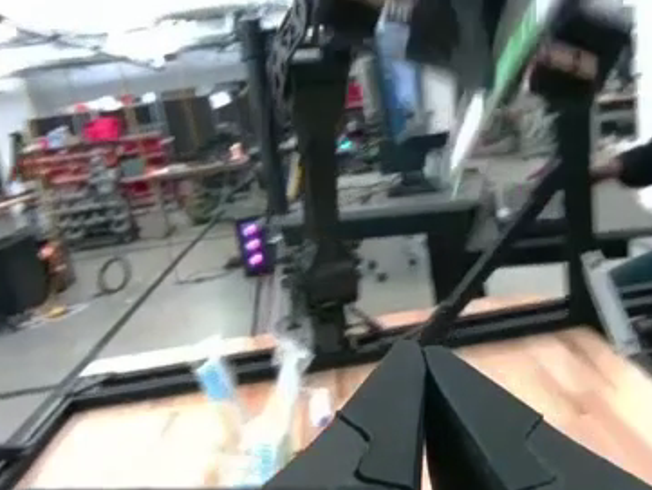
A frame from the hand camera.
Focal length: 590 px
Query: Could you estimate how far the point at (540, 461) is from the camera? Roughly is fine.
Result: 6 centimeters
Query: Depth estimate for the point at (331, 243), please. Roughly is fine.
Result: 76 centimeters
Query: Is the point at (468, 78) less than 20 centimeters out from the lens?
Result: no
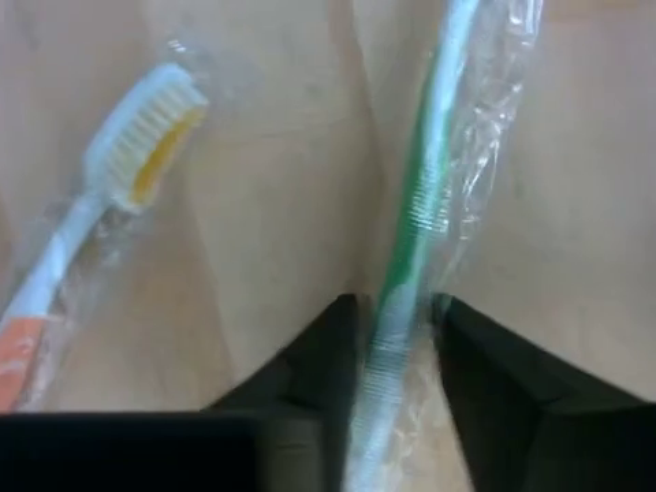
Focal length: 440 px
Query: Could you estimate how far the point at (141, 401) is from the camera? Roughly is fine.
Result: 10 centimeters
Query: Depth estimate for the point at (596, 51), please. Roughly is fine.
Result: 9 centimeters
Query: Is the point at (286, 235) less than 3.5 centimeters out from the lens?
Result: no
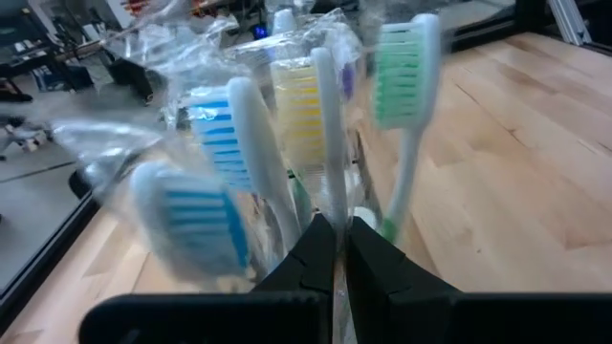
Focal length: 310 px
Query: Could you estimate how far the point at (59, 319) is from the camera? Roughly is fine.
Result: 32 centimeters
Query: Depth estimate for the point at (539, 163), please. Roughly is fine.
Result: 31 centimeters
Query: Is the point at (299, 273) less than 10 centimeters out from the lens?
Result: yes
